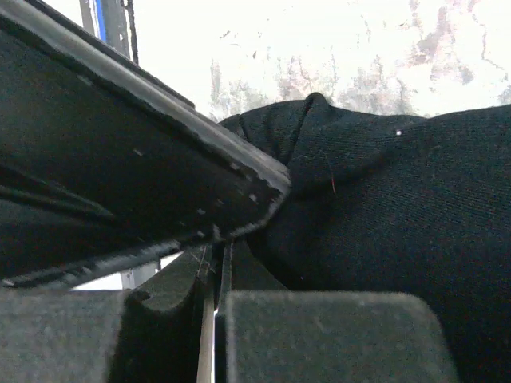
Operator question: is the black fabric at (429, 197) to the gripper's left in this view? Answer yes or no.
no

